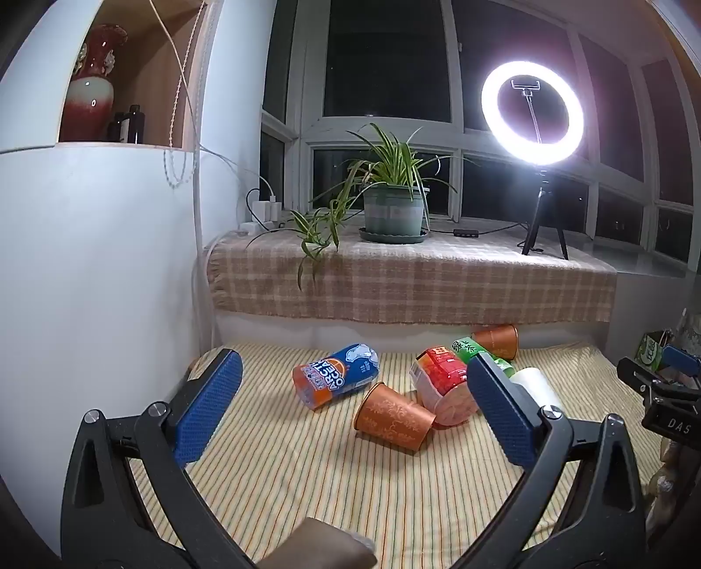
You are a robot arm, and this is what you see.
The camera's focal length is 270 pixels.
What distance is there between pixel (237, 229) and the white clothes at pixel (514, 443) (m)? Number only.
white clothes not found
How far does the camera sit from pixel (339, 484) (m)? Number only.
0.236
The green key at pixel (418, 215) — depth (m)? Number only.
not visible
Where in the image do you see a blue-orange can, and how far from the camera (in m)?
(335, 374), 0.359 metres
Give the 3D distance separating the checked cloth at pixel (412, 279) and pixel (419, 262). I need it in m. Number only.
0.033
